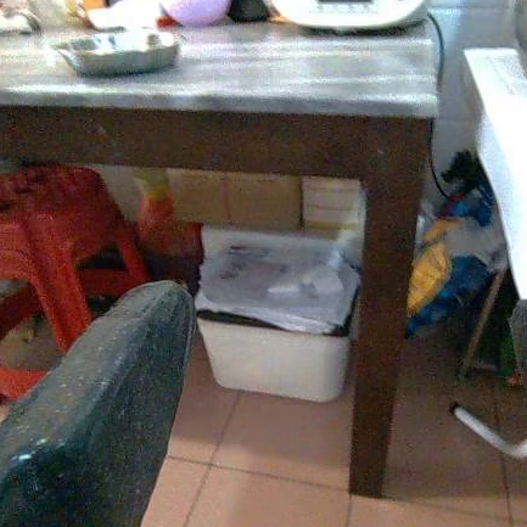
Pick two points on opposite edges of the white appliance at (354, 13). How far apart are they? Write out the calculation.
True size ≈ 23.7 cm
Opposite edges: (280, 13), (425, 13)
Apparent size = 425 − 280 = 145 px
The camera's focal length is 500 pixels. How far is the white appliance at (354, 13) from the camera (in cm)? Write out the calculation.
Depth = focal length × true size / apparent size = 500 × 23.7 / 145 = 81.7 cm
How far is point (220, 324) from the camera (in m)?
0.991
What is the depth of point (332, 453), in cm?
98.2
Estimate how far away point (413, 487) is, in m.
0.916
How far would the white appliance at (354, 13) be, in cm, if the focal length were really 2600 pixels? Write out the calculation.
Depth = focal length × true size / apparent size = 2600 × 23.7 / 145 = 425.0 cm
